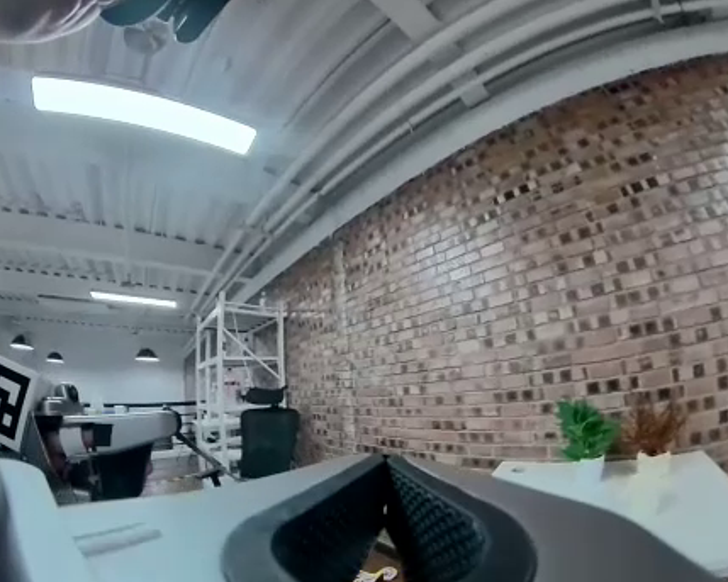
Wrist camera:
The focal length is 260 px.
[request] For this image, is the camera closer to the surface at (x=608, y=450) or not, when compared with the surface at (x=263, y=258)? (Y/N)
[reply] Y
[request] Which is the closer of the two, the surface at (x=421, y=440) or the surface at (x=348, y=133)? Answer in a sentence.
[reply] That would be the surface at (x=421, y=440).
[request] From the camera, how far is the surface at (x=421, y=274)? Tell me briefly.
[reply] 4.5 feet or so.
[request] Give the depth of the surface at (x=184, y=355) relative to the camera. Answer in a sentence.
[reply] The surface at (x=184, y=355) sits about 13.6 feet away.
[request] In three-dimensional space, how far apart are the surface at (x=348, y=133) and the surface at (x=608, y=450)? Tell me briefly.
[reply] Close to 7.2 feet.
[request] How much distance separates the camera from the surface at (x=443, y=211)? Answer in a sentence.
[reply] It's about 4.4 feet away.
